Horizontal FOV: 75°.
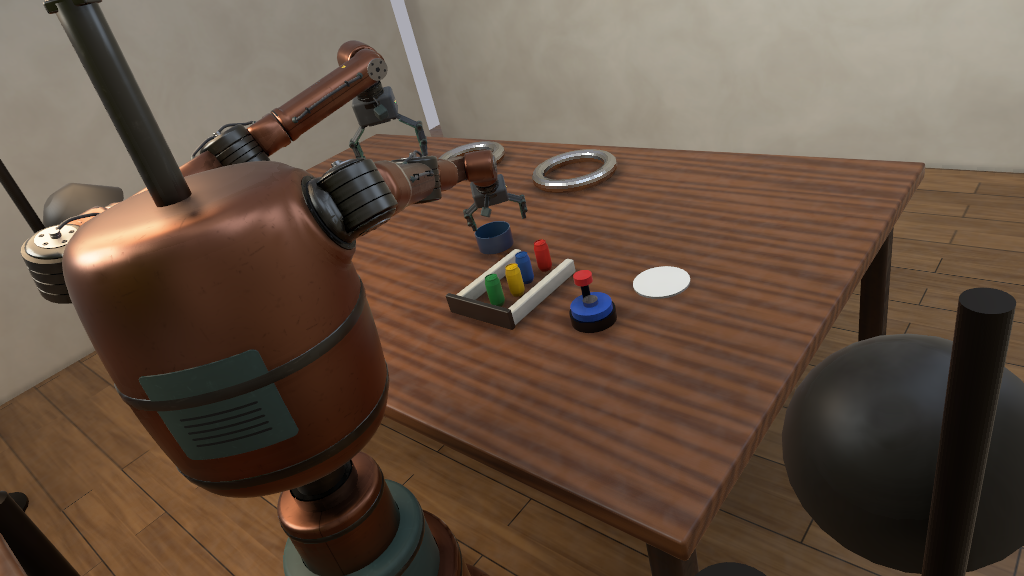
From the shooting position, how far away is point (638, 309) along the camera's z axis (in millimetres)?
1584

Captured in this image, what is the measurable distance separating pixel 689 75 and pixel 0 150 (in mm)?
3657

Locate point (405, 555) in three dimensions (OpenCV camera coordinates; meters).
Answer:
(-0.208, 0.523, 1.299)

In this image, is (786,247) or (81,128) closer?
(786,247)

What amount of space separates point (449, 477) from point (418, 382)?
86.9 centimetres

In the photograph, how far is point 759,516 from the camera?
188.6 cm

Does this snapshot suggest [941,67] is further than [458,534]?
Yes

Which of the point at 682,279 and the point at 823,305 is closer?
the point at 823,305

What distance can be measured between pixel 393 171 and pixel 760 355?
81.3 centimetres

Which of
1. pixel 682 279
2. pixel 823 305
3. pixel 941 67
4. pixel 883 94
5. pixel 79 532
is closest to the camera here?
pixel 823 305

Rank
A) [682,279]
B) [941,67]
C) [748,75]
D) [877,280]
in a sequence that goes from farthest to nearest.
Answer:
[748,75]
[941,67]
[877,280]
[682,279]

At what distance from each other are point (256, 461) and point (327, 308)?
26.2 centimetres

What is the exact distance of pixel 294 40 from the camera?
4.30 meters

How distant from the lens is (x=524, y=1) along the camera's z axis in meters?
4.37

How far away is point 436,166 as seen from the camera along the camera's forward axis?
141.8 centimetres

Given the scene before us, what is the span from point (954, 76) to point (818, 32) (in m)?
0.65

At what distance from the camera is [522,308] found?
5.417 ft

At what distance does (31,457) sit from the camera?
2981 millimetres

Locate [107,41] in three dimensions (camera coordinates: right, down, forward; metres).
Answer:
(-0.531, -0.324, 0.873)

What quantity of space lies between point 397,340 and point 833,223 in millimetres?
1162

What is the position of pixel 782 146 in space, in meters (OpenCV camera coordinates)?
(1.536, -0.804, 3.776)

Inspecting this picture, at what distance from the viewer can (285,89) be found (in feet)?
14.16

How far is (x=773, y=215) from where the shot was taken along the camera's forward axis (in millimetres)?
1815
